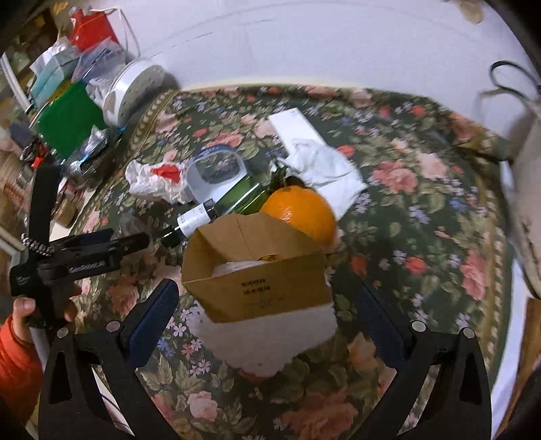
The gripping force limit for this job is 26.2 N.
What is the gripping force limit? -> 26.2 N
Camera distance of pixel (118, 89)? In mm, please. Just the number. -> 281
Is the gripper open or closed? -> Open
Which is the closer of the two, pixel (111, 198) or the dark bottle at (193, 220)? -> dark bottle at (193, 220)
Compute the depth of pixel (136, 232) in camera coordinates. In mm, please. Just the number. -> 205
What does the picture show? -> A gripper reaches over a floral cloth holding a brown cardboard box, an orange, a dark bottle and other items, while a person holds a camera at the left.
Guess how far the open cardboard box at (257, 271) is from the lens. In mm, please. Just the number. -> 102
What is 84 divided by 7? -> 12
